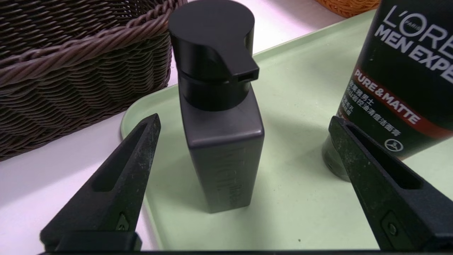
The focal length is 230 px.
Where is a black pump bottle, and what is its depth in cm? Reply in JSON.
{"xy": [227, 141], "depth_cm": 9.3}
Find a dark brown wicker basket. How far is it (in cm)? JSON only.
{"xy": [81, 67], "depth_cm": 15.5}
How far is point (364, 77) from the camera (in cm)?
13.3
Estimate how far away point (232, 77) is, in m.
0.064
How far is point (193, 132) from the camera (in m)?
0.093
